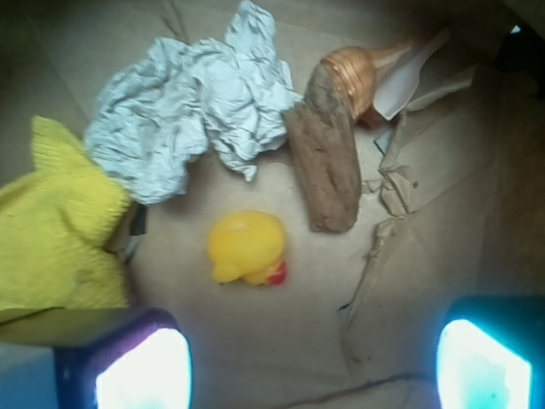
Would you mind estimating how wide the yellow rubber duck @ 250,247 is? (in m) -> 0.031 m
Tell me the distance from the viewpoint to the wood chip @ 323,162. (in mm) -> 112 mm
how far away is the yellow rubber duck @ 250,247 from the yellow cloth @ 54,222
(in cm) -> 6.6 cm
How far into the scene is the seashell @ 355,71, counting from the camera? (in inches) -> 4.5 in
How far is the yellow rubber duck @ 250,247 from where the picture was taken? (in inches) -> 4.8 in
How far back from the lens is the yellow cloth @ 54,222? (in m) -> 0.100 m
